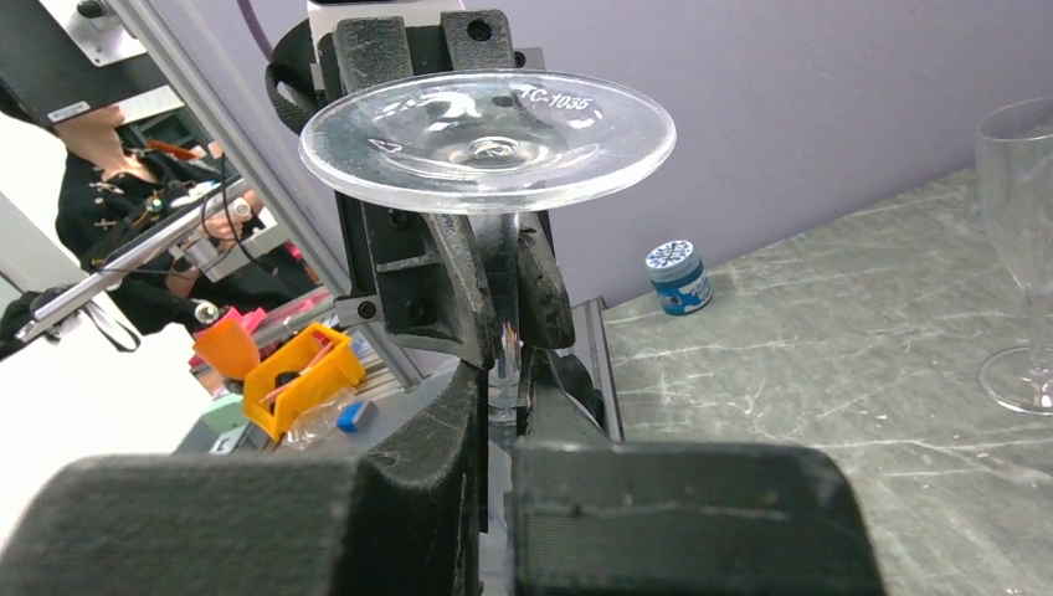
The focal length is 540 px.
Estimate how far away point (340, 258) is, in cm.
71.0
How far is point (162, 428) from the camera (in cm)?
275.3
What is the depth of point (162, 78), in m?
0.768
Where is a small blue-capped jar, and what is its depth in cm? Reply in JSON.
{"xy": [678, 278], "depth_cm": 62.8}
